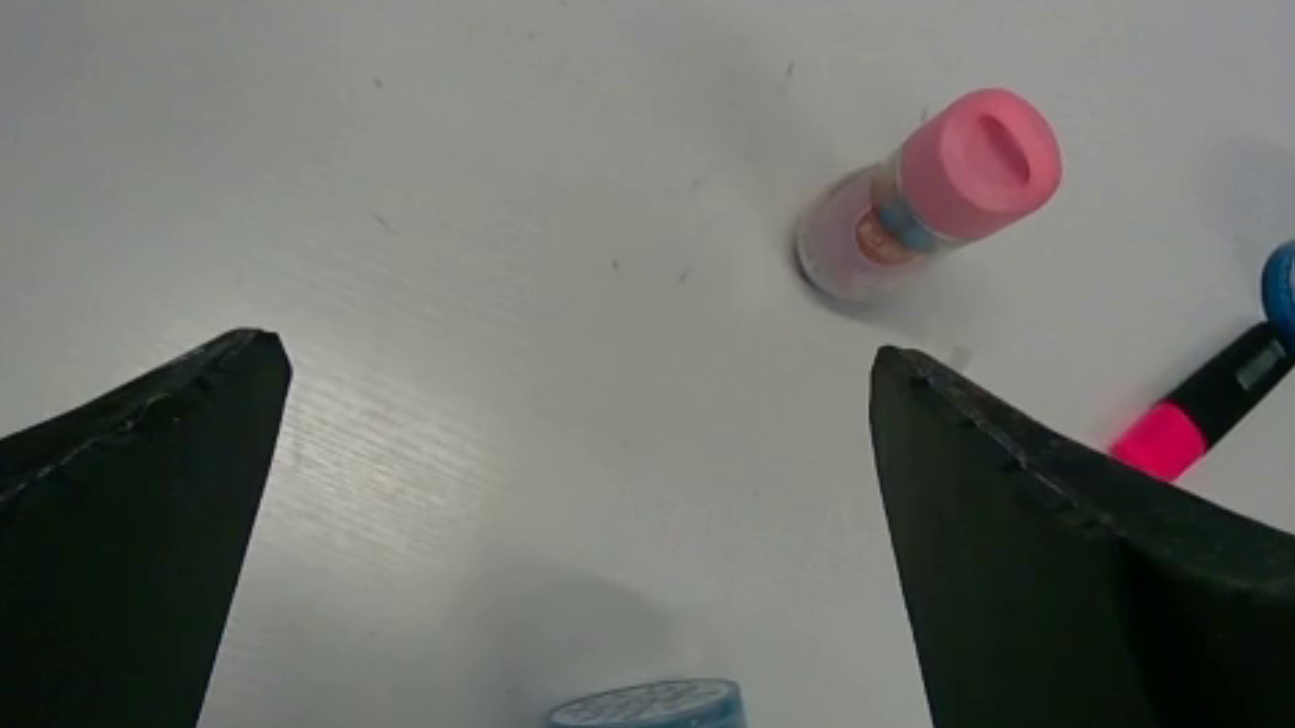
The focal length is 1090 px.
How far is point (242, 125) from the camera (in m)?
0.402
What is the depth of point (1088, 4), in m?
0.513
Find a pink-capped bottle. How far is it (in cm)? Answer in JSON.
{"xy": [980, 164], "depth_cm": 32.4}
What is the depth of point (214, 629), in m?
0.128
